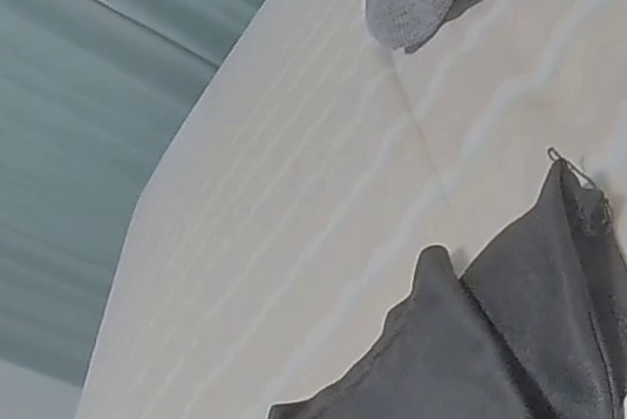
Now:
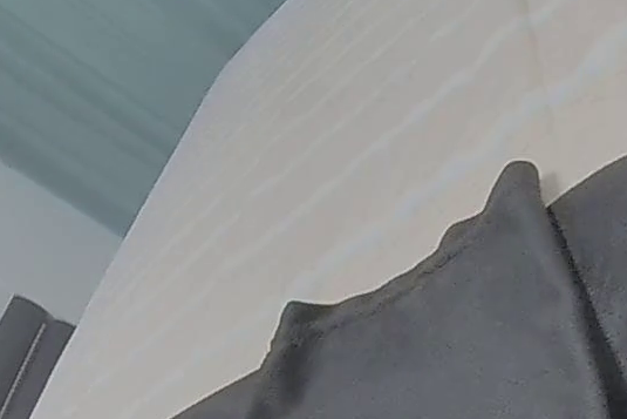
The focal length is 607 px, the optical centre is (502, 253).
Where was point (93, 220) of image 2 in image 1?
[43, 374]
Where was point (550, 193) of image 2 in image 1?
[459, 267]
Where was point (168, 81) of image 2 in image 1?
[86, 222]
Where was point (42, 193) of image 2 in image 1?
out of view
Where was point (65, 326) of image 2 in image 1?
out of view
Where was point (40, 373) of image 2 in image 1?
out of view
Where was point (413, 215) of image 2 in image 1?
[356, 308]
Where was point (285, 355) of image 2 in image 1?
out of view
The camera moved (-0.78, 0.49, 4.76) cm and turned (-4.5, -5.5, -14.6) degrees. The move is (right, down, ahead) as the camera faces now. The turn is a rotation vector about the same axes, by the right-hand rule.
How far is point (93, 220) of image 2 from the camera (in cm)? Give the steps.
Same point in image 1: (43, 374)
Lens distortion: too large to triangulate
Estimated depth ~ 231.5 cm
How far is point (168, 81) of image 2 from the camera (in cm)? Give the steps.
Same point in image 1: (86, 222)
Lens distortion: too large to triangulate
Estimated depth ~ 192.1 cm
